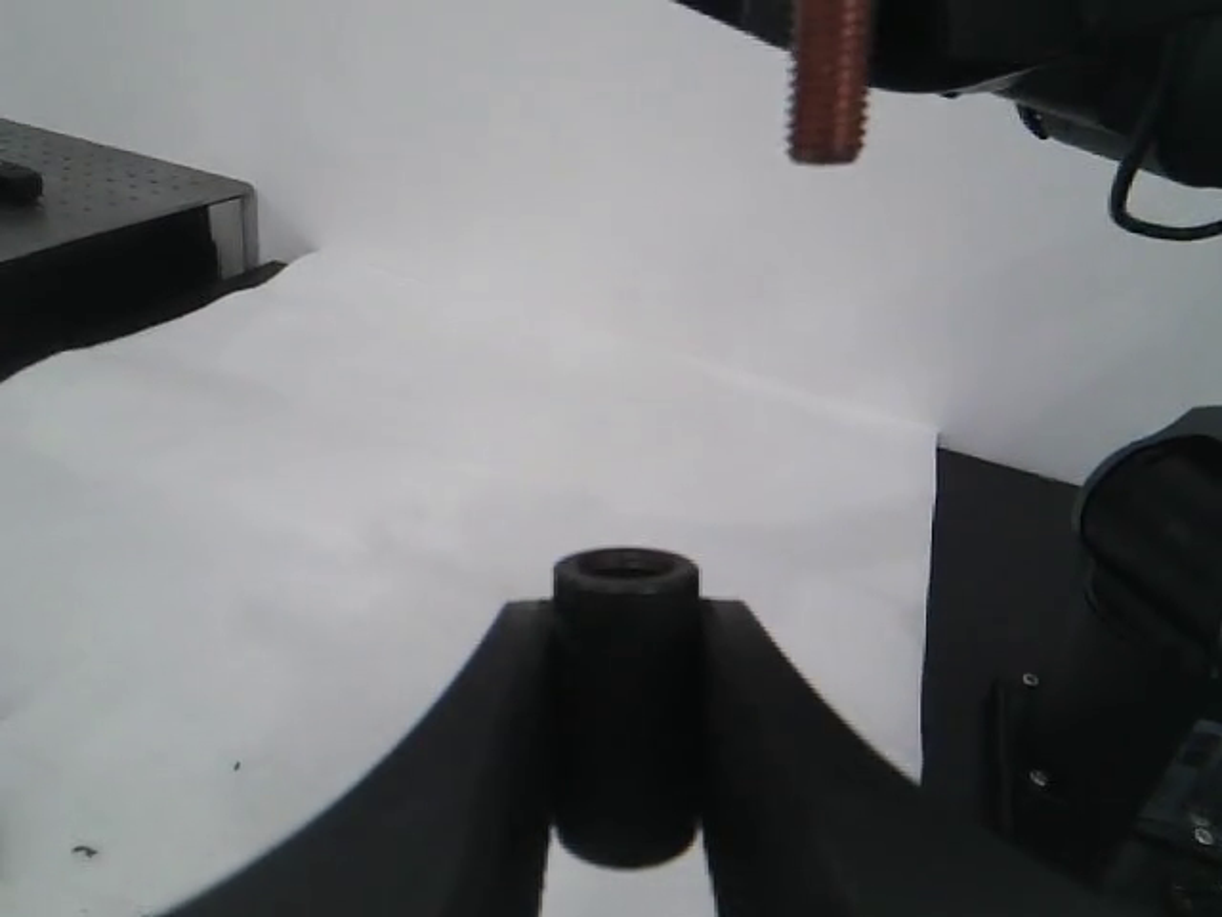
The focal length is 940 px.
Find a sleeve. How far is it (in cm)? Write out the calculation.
Pixel: (625, 717)
Edges: (622, 868), (628, 549)
Size in pixels = sqrt((628 - 622)**2 + (868 - 549)**2) = 319 px
Real size ~ 3.5 cm
Distance from the camera = focal length * real size / size in pixels = 940 * 3.5 / 319 = 10.3 cm
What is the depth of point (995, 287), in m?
0.690
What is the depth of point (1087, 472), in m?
0.724
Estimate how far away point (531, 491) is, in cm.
58.3
